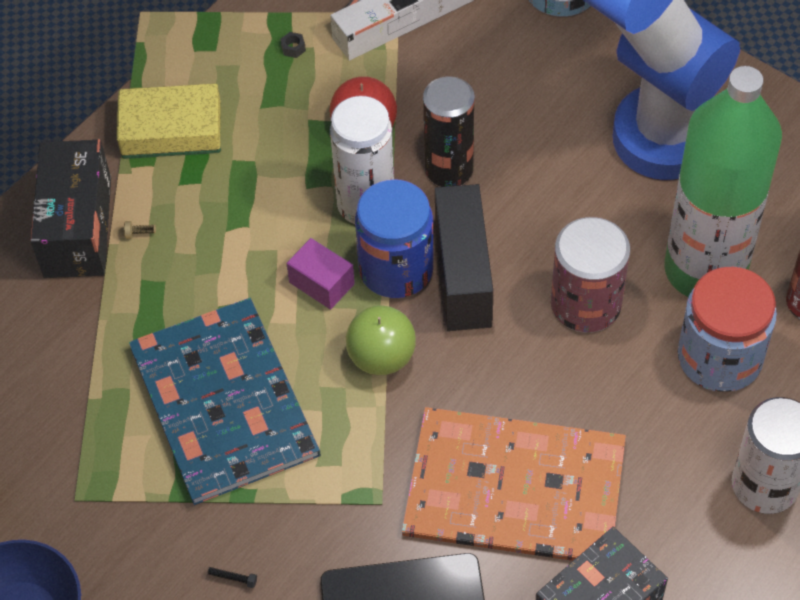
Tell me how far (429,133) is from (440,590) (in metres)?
0.487

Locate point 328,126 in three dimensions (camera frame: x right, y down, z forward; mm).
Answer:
(-80, -194, 2005)

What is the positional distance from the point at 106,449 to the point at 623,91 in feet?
2.312

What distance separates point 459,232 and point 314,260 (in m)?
0.154

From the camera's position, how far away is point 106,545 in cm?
174.3

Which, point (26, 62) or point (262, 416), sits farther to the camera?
point (26, 62)

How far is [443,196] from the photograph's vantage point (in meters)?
1.865

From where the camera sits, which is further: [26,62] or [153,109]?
[26,62]

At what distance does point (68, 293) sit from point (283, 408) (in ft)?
0.914

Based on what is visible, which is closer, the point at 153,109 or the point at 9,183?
the point at 153,109

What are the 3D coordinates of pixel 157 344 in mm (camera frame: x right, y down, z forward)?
(-249, 46, 1844)

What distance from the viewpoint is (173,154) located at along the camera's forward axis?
198.6cm

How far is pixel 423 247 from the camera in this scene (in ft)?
5.969

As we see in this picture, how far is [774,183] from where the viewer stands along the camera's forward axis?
195.1cm

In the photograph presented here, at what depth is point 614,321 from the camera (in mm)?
1857

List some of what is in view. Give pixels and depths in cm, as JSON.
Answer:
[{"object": "box", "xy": [71, 209], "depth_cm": 186.7}]

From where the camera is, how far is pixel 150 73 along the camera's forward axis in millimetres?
2052

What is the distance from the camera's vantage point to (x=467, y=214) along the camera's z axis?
72.92 inches
